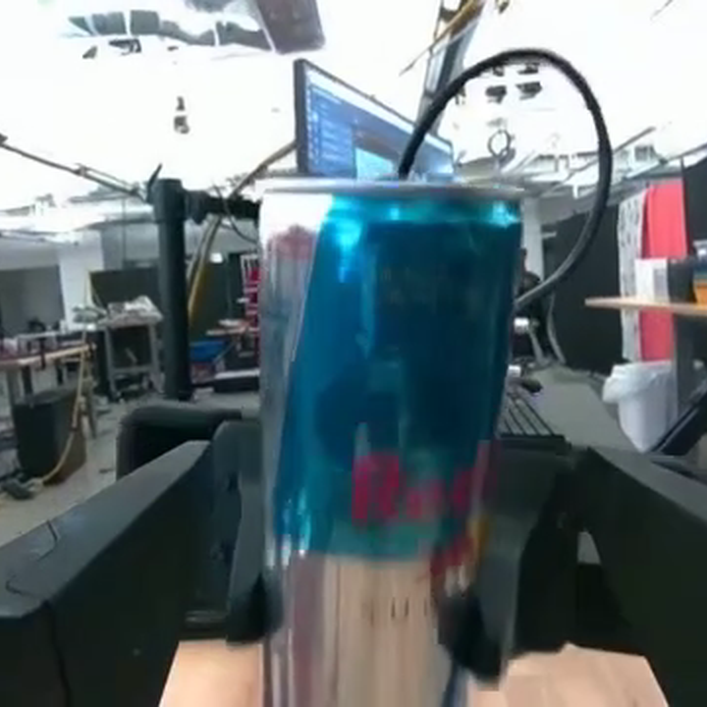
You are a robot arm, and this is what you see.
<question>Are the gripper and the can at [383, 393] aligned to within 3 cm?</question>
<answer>Yes.</answer>
